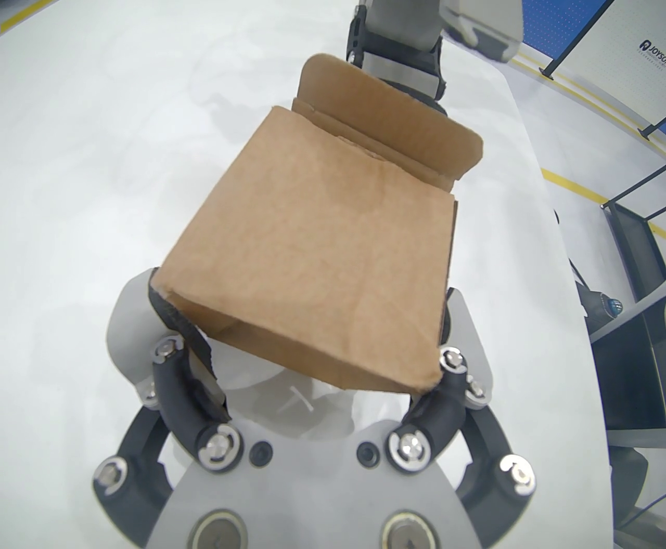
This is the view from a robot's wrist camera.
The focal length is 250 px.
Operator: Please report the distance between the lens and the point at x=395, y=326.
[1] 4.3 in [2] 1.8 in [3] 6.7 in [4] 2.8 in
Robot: [4] 2.8 in
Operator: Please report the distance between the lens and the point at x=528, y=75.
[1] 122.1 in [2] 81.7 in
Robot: [2] 81.7 in
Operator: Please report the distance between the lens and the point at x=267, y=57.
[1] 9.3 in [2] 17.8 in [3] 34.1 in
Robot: [1] 9.3 in
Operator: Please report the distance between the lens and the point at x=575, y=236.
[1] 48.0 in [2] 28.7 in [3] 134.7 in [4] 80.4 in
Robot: [1] 48.0 in
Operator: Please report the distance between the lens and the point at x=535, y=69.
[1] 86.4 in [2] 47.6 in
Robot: [1] 86.4 in
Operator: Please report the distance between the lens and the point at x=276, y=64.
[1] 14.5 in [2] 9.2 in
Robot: [2] 9.2 in
